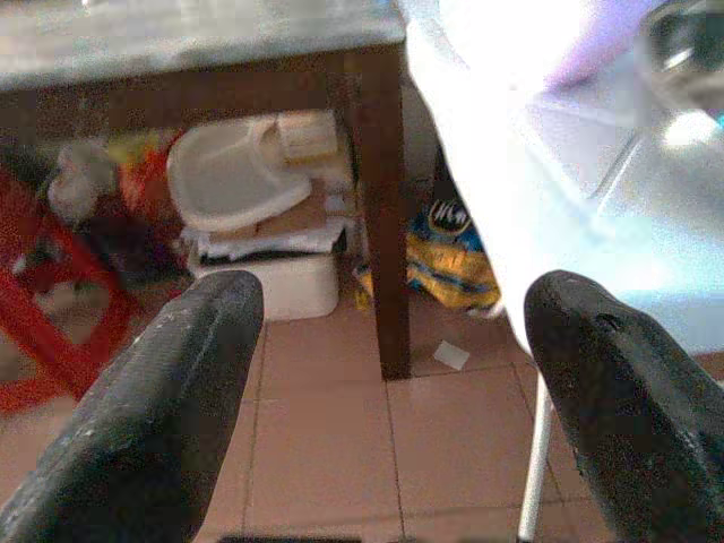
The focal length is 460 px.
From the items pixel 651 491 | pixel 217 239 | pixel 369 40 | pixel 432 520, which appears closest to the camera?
pixel 651 491

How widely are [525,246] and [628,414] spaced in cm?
13.6

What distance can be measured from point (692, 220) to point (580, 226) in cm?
4.4

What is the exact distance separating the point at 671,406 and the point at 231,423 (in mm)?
68

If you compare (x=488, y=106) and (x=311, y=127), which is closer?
(x=488, y=106)

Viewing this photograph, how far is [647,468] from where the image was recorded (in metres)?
0.06

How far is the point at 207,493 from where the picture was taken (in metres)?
0.07

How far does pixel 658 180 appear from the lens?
0.21m

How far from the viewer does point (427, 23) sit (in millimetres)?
451

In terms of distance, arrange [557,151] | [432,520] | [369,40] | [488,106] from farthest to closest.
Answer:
[432,520], [369,40], [488,106], [557,151]

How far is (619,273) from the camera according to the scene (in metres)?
0.17

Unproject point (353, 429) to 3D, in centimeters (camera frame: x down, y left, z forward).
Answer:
(30.6, 3.0, 89.9)

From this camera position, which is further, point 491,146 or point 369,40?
point 369,40

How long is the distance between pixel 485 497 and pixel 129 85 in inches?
31.67

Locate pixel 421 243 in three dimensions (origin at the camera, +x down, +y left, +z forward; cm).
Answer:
(-5.9, -10.9, 96.4)

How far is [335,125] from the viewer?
41.51 inches

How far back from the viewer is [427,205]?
100.8cm

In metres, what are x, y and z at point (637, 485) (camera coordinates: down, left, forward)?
(0.030, -0.037, 0.065)

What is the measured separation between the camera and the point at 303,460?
0.86 m

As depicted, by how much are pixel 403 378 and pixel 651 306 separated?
32.75 inches

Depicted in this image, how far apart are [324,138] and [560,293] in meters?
1.04

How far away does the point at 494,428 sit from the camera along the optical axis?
87.6 centimetres

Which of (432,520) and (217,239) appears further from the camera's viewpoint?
(217,239)
